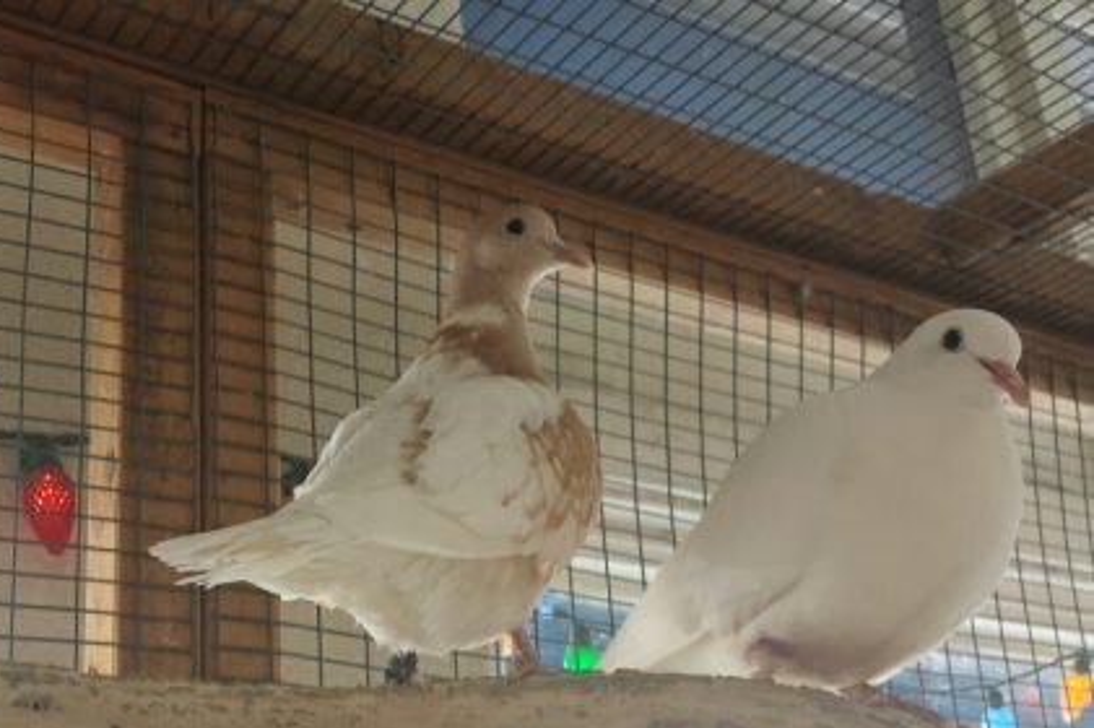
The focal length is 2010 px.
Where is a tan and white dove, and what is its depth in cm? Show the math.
Pixel: (437, 477)
Edge pixels: (349, 612), (588, 258)
Size in the image = sqrt((588 - 349)^2 + (612 - 258)^2) = 427 px
Physical size: about 17.0 cm
Depth = focal length * physical size / size in the image = 2010 * 17.0 / 427 = 80.0 cm
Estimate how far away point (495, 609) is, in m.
0.815
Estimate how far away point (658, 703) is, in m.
0.675
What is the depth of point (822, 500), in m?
0.834
